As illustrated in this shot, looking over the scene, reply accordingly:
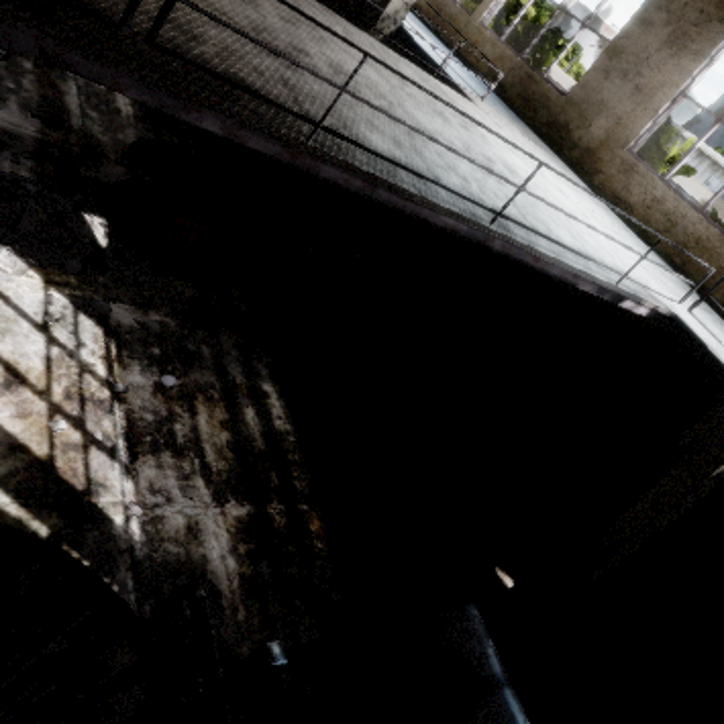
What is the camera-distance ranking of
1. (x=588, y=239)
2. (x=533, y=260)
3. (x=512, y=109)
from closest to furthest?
1. (x=533, y=260)
2. (x=588, y=239)
3. (x=512, y=109)

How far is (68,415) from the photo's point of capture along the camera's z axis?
6.85 metres

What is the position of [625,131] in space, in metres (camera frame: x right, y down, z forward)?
(4.75, -4.15, 10.87)

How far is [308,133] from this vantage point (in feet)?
13.5

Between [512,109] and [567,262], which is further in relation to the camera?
[512,109]

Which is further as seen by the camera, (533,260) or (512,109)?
(512,109)

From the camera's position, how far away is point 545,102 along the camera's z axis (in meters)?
12.3

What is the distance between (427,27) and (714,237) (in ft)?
32.0

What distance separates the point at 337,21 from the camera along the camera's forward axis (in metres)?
7.93

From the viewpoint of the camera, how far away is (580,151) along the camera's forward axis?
11.6 m

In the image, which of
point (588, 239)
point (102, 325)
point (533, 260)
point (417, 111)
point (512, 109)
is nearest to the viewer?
point (533, 260)

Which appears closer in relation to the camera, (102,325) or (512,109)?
(102,325)

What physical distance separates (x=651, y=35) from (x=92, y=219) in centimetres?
984

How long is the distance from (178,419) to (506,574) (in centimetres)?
479

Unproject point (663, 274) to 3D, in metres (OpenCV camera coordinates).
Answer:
(4.42, -1.29, 9.08)

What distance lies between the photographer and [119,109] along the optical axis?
11.7 meters

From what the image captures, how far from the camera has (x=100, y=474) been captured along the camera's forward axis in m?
6.63

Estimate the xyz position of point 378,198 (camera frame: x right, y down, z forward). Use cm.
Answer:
(13, -121, 464)

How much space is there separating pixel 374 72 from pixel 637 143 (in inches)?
241

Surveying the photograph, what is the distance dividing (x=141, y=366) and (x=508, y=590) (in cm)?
505

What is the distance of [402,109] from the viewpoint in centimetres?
642

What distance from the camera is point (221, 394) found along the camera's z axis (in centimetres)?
829

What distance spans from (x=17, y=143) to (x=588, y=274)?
8.04 metres
